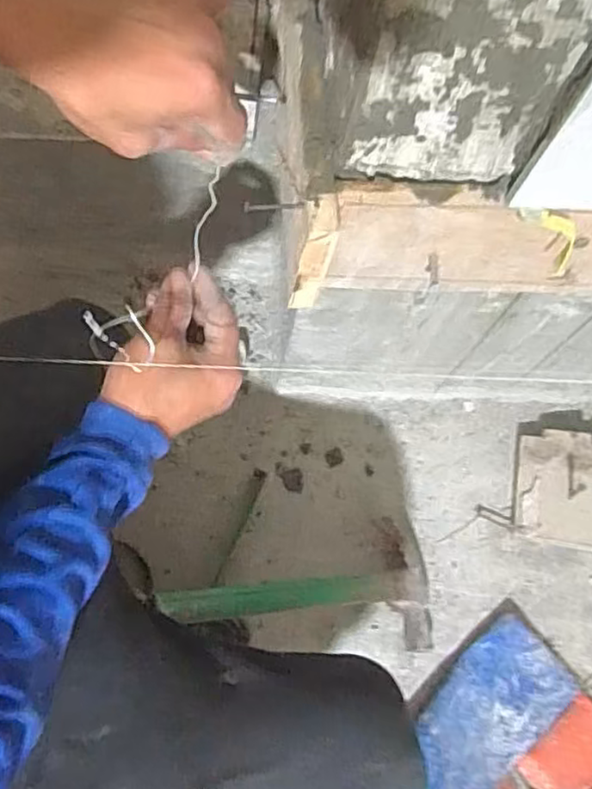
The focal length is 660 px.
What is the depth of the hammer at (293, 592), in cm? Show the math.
Edge pixels: (155, 594), (431, 625)
Real size across the line of sight ≈ 25.2 cm
Apparent size = √((431 - 155)² + (625 - 594)²) = 278 px
Depth = focal length × real size / apparent size = 660 × 25.2 / 278 = 59.8 cm
